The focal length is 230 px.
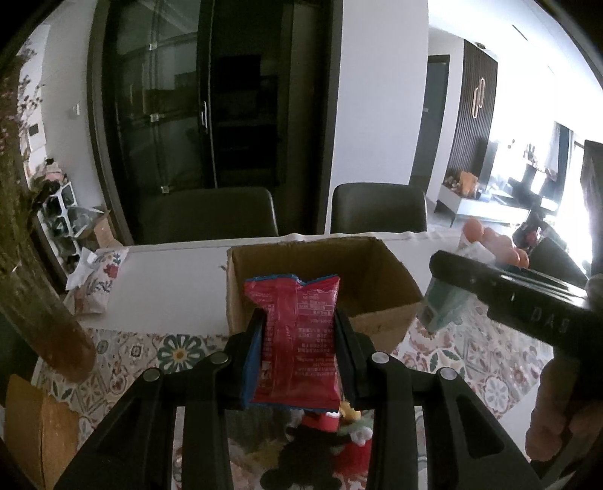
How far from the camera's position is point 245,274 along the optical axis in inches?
13.87

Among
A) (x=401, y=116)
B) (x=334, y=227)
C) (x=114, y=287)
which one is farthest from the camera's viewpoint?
(x=401, y=116)

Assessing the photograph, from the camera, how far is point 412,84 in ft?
3.379

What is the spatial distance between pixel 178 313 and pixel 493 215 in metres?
3.389

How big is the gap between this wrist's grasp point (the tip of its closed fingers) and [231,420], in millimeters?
223

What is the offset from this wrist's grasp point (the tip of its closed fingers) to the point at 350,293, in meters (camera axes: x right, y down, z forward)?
(0.099, 0.035, 0.300)

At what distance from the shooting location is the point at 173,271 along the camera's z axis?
493 millimetres

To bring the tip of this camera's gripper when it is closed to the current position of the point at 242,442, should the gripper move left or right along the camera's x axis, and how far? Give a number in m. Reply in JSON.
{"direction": "left", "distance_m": 0.073}

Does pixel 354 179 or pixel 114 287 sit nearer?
pixel 114 287

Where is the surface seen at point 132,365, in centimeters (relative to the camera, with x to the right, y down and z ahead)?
(-29.3, 19.2, 29.7)

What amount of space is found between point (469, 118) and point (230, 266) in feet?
10.020

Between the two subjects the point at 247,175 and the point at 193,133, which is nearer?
the point at 193,133

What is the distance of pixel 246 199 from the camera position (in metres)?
0.596

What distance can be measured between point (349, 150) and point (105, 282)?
136.8 cm

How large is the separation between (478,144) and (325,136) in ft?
7.755

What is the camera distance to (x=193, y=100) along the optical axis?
3.432 feet

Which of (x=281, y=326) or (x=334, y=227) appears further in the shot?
(x=334, y=227)

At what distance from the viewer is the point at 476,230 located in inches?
21.18

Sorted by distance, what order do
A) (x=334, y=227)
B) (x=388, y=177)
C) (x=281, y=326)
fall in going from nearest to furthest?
(x=281, y=326) < (x=334, y=227) < (x=388, y=177)

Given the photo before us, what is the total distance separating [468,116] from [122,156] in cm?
339.5

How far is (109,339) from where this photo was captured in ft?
1.063

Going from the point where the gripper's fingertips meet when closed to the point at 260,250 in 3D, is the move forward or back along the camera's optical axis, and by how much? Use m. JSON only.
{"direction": "forward", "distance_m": 0.203}

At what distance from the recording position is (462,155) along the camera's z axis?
212.2 centimetres

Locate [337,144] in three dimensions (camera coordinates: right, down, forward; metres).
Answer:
(0.228, -0.667, 1.259)

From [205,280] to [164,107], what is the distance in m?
1.274

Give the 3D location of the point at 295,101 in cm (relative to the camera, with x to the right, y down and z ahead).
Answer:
(-2.1, -99.6, 125.8)

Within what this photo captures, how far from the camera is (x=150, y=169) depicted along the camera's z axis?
126.4 cm
